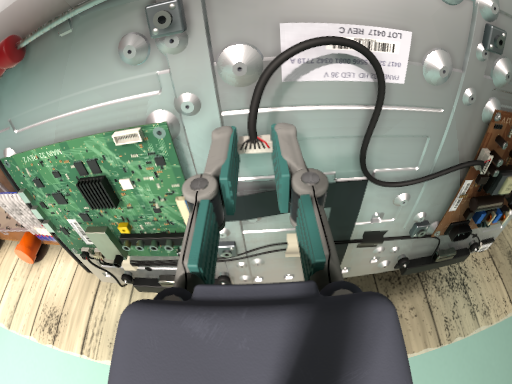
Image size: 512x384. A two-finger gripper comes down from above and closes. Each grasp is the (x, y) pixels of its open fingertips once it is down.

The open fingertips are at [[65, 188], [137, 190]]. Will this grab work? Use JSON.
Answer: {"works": true}

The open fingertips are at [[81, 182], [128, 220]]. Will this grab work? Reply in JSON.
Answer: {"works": false, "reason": "finger_hits_object"}

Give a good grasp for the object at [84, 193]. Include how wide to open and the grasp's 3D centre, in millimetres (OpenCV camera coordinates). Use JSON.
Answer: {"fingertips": [[72, 196], [130, 185]], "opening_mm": 68, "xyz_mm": [-131, -1, 189]}

